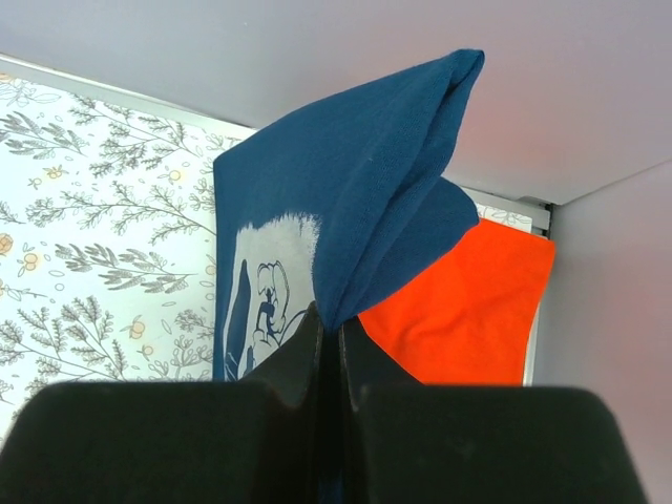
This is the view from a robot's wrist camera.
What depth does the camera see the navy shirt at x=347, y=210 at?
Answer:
12.4 cm
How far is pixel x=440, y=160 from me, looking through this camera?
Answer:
13.2 cm
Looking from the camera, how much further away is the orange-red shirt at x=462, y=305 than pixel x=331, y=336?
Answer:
26.0 cm
